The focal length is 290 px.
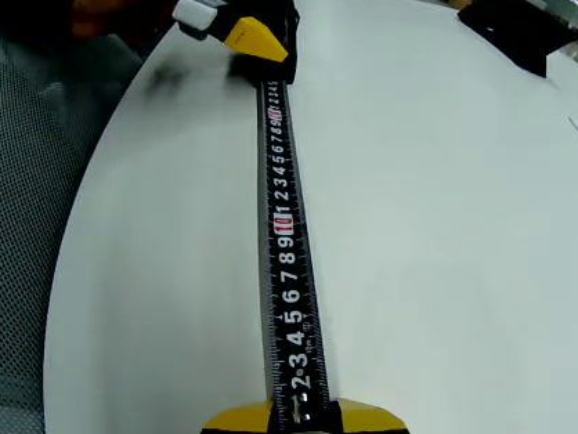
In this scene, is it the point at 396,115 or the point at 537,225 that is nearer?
the point at 537,225

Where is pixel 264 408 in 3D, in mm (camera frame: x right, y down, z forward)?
(-9, 66, 86)

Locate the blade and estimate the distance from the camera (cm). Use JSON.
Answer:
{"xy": [282, 259], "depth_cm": 14.3}

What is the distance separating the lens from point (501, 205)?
172mm

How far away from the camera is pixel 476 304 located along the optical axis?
0.135 m

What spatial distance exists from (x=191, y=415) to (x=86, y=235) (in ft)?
0.470

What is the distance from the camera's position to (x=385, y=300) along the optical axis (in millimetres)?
140

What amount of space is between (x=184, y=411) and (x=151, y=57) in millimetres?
414

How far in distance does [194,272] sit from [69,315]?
9.4 cm

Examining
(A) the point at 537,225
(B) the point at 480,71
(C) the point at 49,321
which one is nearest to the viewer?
(C) the point at 49,321

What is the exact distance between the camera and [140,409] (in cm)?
11.3

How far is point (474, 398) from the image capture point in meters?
0.107

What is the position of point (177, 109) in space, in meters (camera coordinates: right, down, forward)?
(-0.100, -0.101, 0.243)

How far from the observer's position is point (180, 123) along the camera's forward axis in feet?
0.754

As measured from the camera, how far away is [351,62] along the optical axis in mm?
277

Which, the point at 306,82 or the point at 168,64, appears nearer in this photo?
the point at 306,82

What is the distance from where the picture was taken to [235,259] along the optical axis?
158mm

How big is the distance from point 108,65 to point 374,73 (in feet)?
1.022
